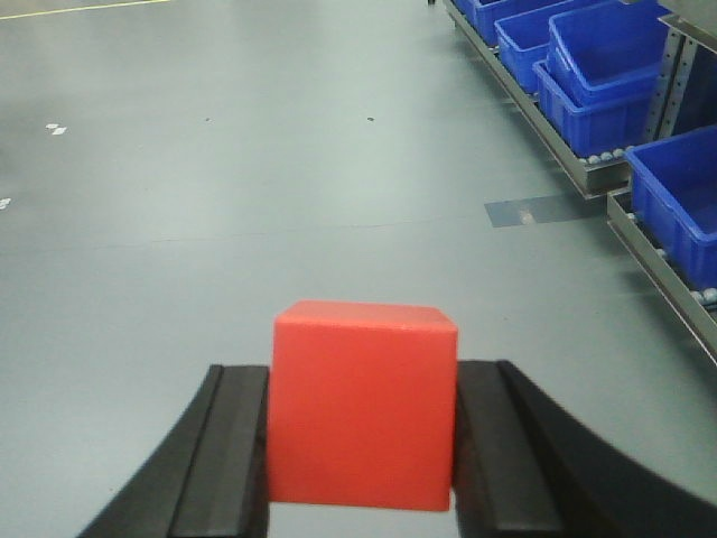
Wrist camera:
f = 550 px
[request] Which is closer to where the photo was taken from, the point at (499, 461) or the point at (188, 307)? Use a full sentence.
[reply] Of the two, the point at (499, 461) and the point at (188, 307), the one nearest the camera is the point at (499, 461).
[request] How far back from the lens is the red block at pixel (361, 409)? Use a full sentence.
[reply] The camera is separated from the red block at pixel (361, 409) by 10 cm.
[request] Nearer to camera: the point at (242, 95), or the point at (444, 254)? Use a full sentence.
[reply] Comparing the point at (242, 95) and the point at (444, 254), the smaller distance from the camera belongs to the point at (444, 254).
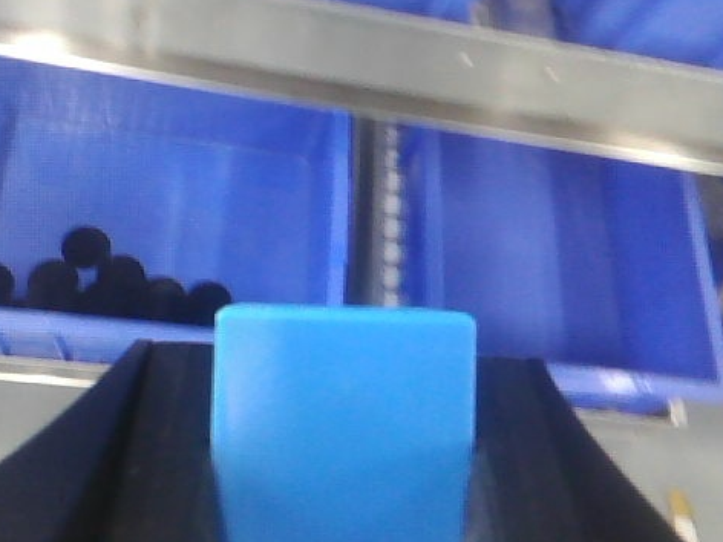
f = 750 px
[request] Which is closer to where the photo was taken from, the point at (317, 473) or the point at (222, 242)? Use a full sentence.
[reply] Of the two, the point at (317, 473) and the point at (222, 242), the one nearest the camera is the point at (317, 473).
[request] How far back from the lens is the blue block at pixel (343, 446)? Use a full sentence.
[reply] The camera is separated from the blue block at pixel (343, 446) by 10 cm.
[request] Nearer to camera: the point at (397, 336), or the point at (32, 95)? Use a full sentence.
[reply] Comparing the point at (397, 336) and the point at (32, 95), the smaller distance from the camera belongs to the point at (397, 336).
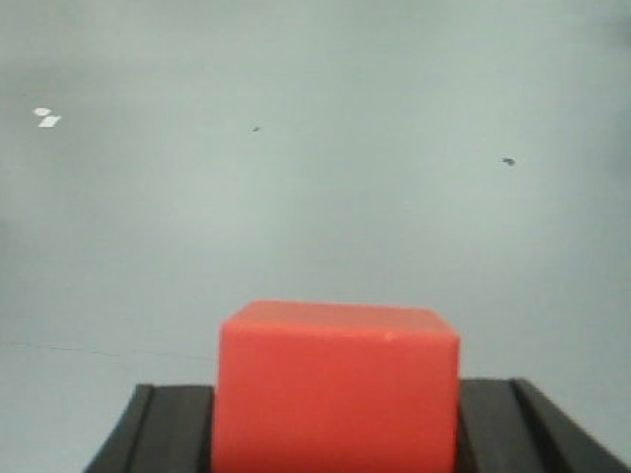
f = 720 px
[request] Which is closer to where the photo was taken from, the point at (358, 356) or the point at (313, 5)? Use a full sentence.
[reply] Of the two, the point at (358, 356) and the point at (313, 5), the one nearest the camera is the point at (358, 356).
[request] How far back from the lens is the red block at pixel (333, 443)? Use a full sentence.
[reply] The camera is separated from the red block at pixel (333, 443) by 10 cm.
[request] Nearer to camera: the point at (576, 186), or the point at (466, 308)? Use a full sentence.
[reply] Comparing the point at (576, 186) and the point at (466, 308), the smaller distance from the camera belongs to the point at (466, 308).
